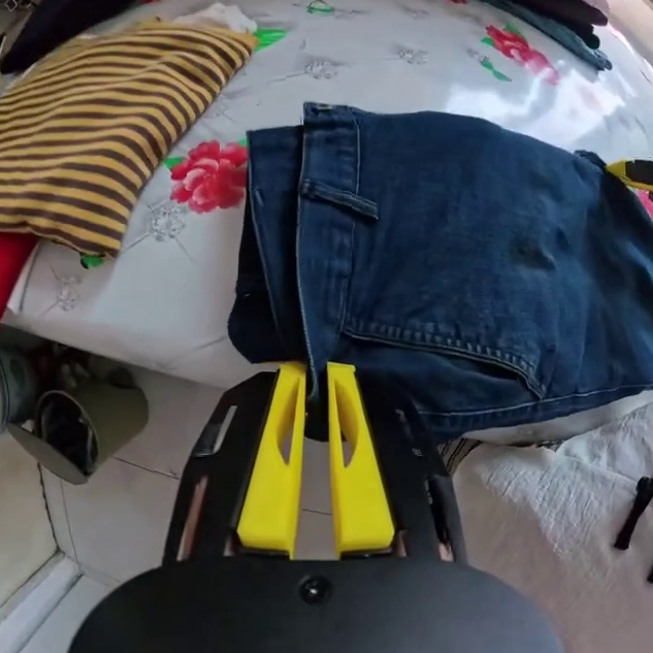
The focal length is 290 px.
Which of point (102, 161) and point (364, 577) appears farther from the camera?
point (102, 161)

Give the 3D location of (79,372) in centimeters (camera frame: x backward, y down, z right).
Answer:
(-104.7, 17.9, -115.2)

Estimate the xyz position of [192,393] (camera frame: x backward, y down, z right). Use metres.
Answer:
(-1.231, 0.298, -0.622)

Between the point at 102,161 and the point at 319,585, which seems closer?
the point at 319,585

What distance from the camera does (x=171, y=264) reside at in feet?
0.895

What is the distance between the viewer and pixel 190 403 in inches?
48.18

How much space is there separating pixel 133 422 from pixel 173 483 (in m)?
0.386

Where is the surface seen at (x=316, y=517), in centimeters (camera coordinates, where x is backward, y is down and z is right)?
(-115.0, 87.4, -4.7)

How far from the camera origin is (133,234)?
0.270 meters

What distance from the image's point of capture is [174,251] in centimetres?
27.3

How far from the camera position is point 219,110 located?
0.294 meters

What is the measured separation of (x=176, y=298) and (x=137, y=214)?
113 mm

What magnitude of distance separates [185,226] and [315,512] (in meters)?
1.265

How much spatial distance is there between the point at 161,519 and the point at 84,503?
538mm

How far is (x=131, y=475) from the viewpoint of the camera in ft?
3.747

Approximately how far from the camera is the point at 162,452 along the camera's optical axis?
3.861 ft

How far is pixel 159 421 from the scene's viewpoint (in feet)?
3.926

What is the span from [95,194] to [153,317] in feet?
0.460

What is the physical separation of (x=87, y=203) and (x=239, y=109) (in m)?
0.208

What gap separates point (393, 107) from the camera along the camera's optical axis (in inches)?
11.82
